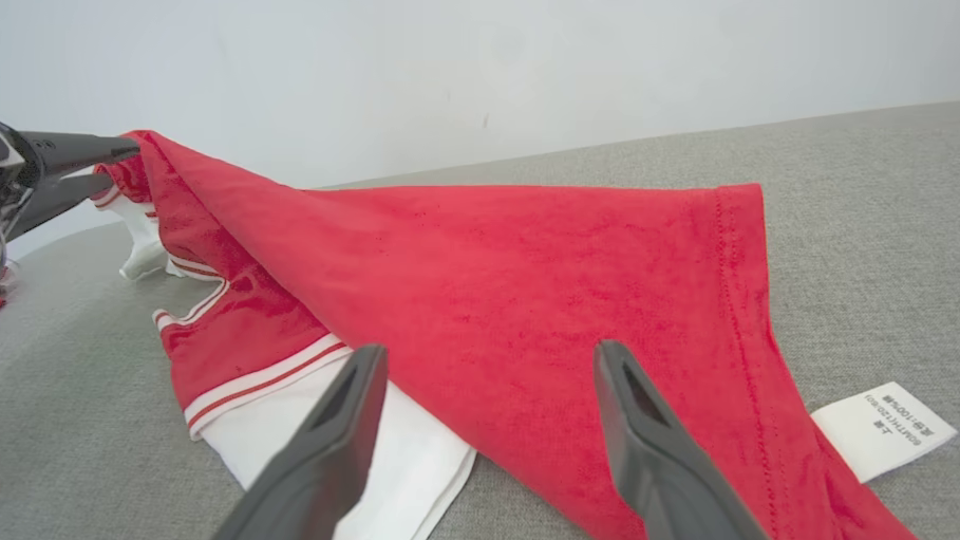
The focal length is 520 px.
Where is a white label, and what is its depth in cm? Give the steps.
Position in the image: (881, 428)
Endpoints: (869, 390), (902, 464)
Size in the image = √((902 - 869)² + (464 - 390)²) = 81 px
True size ≈ 2.8 cm
Distance from the camera = focal length × true size / size in the image = 520 × 2.8 / 81 = 18.0 cm
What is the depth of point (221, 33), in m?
0.543
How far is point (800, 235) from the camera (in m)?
0.256
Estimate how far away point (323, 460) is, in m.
0.080
